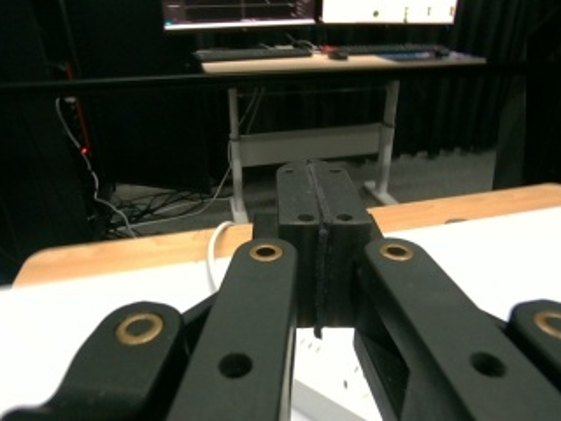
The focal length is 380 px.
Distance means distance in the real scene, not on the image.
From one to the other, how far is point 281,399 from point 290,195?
6.0cm

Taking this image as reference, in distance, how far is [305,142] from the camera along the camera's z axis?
6.578 ft

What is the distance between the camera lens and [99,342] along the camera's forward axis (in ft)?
0.185

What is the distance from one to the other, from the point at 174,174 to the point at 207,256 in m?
1.865

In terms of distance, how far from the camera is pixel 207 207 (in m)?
2.160

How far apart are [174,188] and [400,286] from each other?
7.430 feet

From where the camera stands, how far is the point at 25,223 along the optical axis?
1.365 metres

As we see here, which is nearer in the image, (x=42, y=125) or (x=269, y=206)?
(x=42, y=125)

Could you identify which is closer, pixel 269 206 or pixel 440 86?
pixel 269 206

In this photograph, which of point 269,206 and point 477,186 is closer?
point 269,206

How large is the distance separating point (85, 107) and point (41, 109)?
2.599 feet

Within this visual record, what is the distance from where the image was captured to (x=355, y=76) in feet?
3.933

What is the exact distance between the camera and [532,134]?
1.385m

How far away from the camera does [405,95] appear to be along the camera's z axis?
2.570 metres

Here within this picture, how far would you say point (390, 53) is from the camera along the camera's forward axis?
158.5 cm

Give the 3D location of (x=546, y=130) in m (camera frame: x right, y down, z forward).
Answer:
(0.927, -0.279, 1.318)

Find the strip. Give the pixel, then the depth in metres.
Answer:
(326, 390), 0.245 metres

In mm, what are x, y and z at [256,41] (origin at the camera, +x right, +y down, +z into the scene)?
(-107, -766, 1720)
